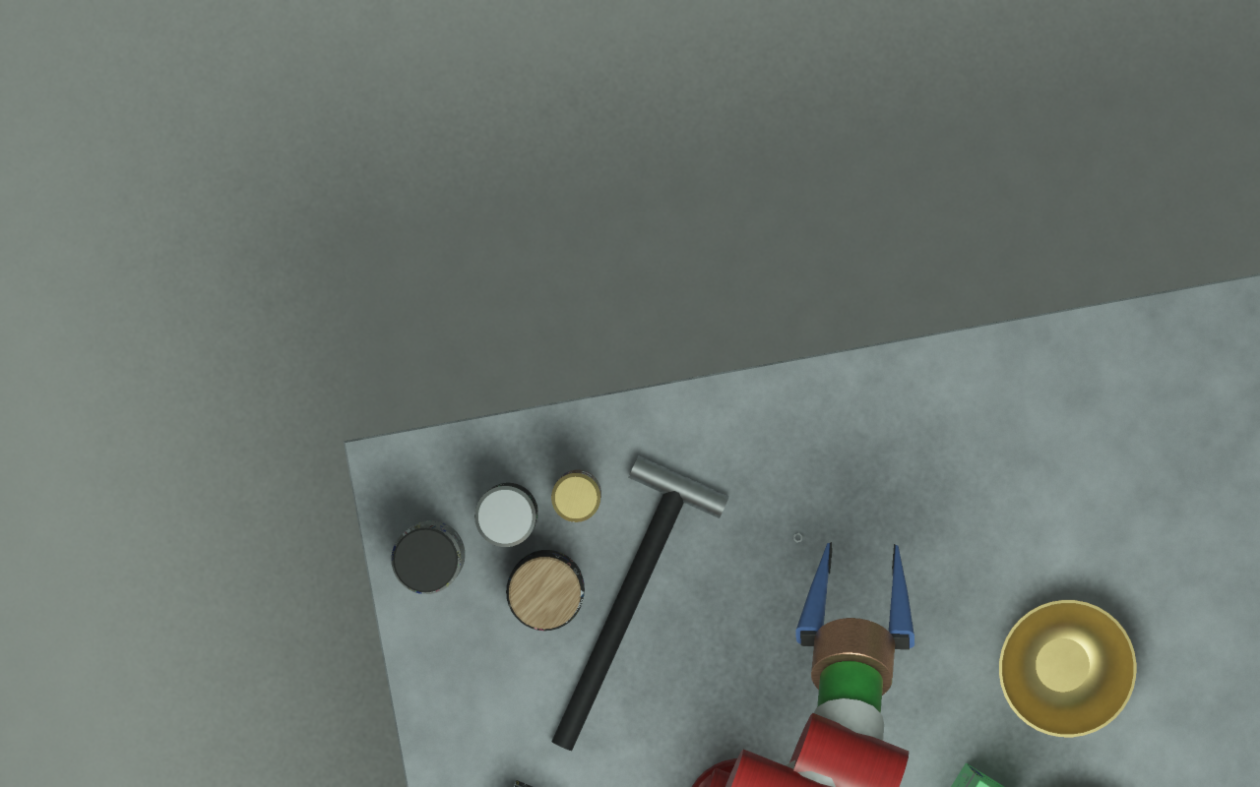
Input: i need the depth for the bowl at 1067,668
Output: 4.72 metres.
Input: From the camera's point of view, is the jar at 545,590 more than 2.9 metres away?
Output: Yes.
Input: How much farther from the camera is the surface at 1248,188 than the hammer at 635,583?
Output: 0.94 metres.
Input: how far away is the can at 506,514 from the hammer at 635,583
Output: 0.19 metres.
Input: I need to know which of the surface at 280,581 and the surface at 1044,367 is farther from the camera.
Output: The surface at 280,581.
